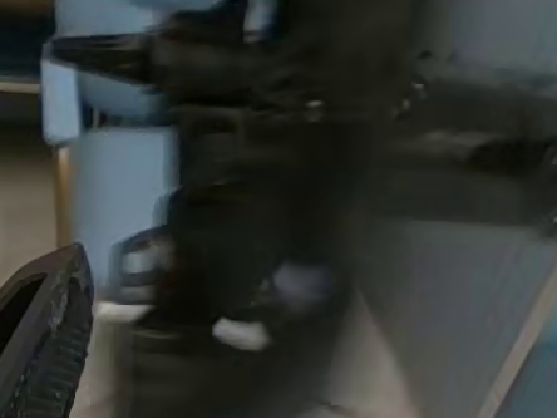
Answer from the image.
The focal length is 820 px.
Q: I'd like the distance from the camera to the spot at pixel [159, 3]. Reply in plain English.
A: Around 1.62 metres.
Q: The spot at pixel [138, 157] — depth? Reply in plain English.
A: Around 1.60 metres.
Q: What distance is the spot at pixel [131, 183] from the camera at? Reply in plain English.
A: 1.55 metres or so.
